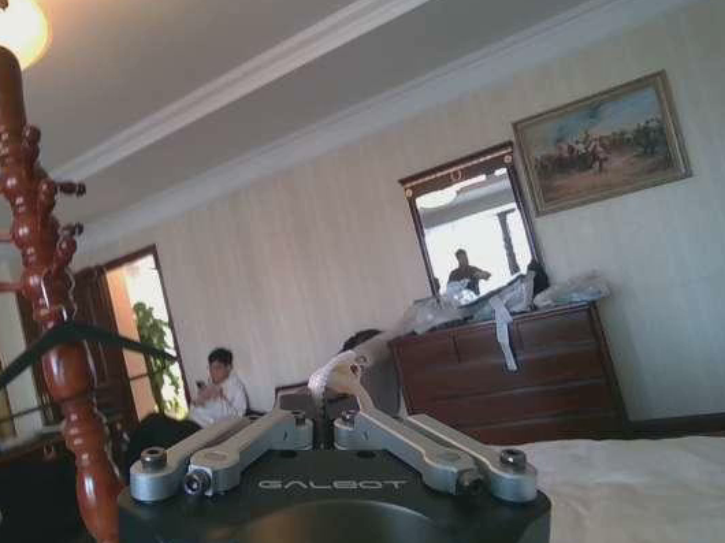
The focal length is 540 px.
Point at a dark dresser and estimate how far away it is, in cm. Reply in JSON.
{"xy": [456, 379], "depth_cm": 315.2}
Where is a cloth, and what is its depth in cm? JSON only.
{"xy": [231, 402], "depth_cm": 441.1}
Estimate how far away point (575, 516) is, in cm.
114.7
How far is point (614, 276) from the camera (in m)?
3.132
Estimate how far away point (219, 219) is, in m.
4.554
